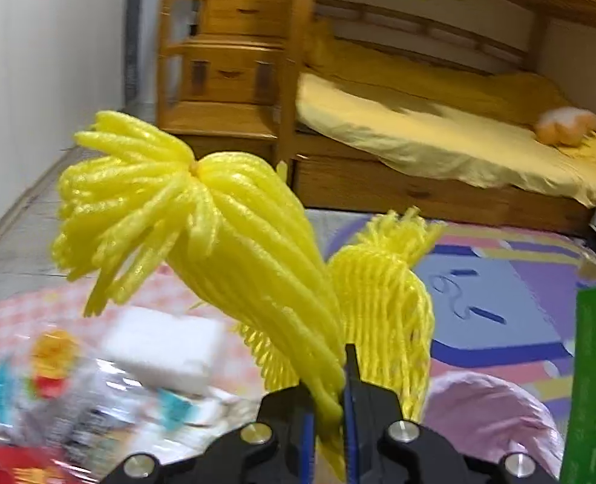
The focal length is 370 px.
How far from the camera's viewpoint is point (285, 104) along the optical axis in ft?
3.859

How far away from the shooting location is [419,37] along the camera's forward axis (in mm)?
2252

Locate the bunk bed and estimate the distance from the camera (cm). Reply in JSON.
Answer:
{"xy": [450, 130], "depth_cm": 134.7}

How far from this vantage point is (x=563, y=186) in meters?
1.331

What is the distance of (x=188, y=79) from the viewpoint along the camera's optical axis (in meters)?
1.402

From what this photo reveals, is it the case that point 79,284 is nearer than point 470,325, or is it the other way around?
point 79,284

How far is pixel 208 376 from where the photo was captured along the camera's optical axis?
0.932 feet

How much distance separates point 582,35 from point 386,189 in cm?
210.9

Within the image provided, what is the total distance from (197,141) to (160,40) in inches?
16.18

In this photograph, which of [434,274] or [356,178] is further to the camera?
[356,178]

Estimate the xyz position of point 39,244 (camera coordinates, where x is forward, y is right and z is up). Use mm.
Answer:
(1071, -900, 11)

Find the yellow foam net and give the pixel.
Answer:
[268, 288]

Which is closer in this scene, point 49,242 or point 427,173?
point 49,242

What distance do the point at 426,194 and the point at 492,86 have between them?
1.491m

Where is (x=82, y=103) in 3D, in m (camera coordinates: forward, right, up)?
(1.599, -1.114, 0.728)

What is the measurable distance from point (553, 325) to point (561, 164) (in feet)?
2.862

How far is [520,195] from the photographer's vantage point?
1.369 m

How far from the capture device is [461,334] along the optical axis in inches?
36.83

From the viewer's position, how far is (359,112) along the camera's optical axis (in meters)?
1.244
